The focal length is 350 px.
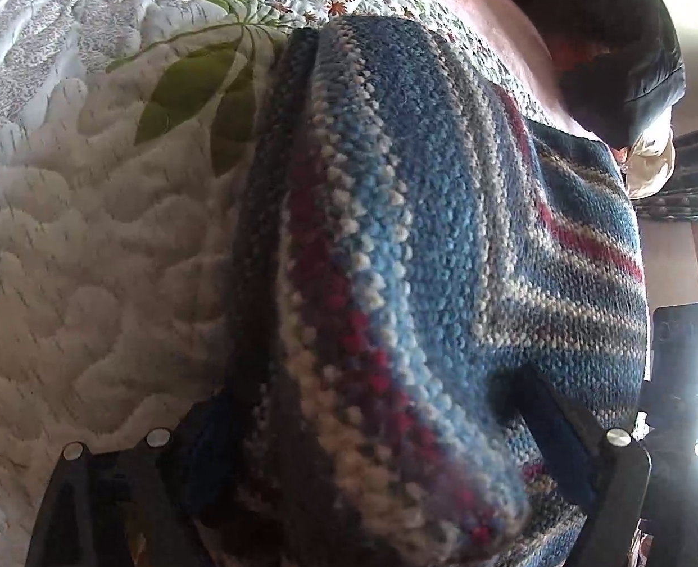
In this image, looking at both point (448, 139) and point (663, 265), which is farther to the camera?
point (663, 265)

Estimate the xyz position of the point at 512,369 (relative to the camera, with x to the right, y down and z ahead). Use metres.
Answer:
(0.050, 0.027, 0.096)

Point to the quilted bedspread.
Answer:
(80, 218)

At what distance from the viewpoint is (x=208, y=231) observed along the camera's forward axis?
0.098 m

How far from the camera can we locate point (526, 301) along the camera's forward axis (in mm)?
101

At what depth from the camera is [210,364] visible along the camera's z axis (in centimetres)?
9.4

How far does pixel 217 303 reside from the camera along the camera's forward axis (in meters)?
0.098

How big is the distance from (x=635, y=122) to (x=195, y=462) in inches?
22.93

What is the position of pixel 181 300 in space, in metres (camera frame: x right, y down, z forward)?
(-0.048, 0.005, 0.090)

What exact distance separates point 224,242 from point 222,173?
2.2 centimetres

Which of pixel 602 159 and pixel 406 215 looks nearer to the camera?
pixel 406 215

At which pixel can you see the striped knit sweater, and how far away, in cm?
(445, 274), 8.2 cm

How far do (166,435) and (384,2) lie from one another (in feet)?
0.782

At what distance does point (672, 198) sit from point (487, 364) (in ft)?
8.515

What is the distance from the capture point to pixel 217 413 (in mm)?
81

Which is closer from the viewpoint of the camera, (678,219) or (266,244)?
(266,244)

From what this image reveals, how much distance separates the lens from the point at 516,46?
335mm

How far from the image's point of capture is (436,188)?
8.3 centimetres

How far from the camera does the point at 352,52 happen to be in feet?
0.294
